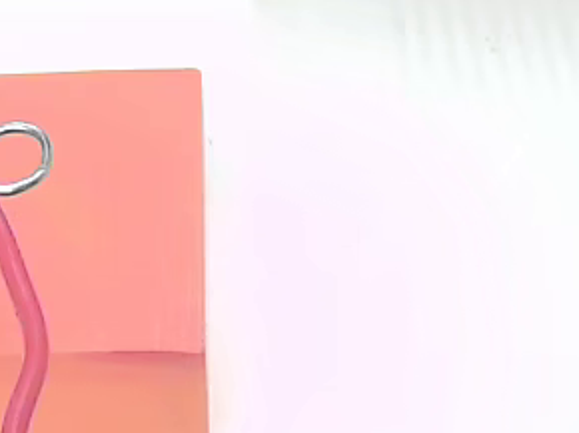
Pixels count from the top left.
distance camera point (224, 18)
(1) 556 mm
(2) 299 mm
Answer:
(2) 299 mm
what is distance of point (472, 270) to the camera
(1) 268 mm
(2) 386 mm
(3) 186 mm
(4) 556 mm
Answer:
(1) 268 mm
Let me know the depth of the cube near (88, 270).
(1) 148 mm
(2) 303 mm
(3) 212 mm
Answer:
(3) 212 mm
Of point (410, 420) and point (74, 358), which has the smaller depth?
(1) point (74, 358)
(2) point (410, 420)
Answer:
(1) point (74, 358)
How far away does point (306, 156) sit from the point where this was shot?
(1) 179 mm
(2) 281 mm
Answer:
(2) 281 mm
Distance from point (224, 18) to the cube near (88, 270)?
(1) 103 mm
(2) 41 mm
(3) 26 mm
(4) 65 mm
Answer:
(1) 103 mm
Along the viewing direction, how far away is point (472, 70)?
(1) 479 mm
(2) 179 mm
(3) 109 mm
(4) 293 mm
Answer:
(4) 293 mm
